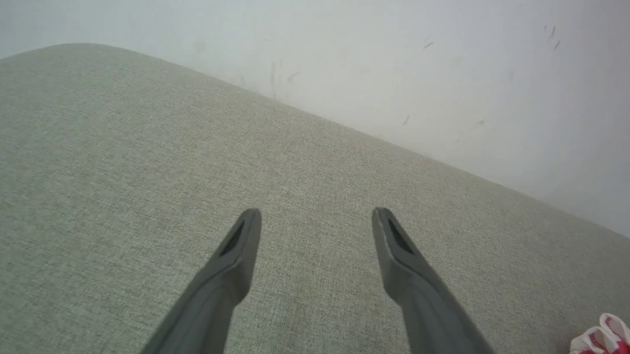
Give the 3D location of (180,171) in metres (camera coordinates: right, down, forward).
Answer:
(-0.111, -0.004, 0.239)

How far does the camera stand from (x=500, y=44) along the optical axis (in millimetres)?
424

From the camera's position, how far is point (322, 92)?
0.535 m

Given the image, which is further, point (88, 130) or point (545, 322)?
point (88, 130)

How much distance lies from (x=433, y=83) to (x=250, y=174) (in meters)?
0.381

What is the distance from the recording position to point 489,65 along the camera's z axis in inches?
17.55

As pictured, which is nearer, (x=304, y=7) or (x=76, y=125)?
(x=76, y=125)

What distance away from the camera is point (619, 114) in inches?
17.39

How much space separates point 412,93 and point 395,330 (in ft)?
1.379

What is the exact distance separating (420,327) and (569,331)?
10.38 inches

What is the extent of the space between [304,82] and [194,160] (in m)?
0.332

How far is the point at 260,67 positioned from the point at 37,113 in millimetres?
348

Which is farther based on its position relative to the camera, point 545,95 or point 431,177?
point 545,95

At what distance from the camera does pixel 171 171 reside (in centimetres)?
23.7

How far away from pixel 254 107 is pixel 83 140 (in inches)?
7.37

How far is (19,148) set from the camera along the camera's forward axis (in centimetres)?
21.9

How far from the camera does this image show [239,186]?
9.61 inches

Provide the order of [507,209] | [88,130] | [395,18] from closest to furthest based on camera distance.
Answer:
[88,130] → [507,209] → [395,18]

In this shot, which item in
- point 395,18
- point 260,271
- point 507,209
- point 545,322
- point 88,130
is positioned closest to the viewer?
point 260,271

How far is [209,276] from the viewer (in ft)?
0.253

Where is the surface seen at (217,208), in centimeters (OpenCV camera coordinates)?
(-7.4, 2.4, 22.1)

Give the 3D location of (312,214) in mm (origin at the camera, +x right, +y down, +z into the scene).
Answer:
(-2, 32, 240)

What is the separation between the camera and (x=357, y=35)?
1.522ft
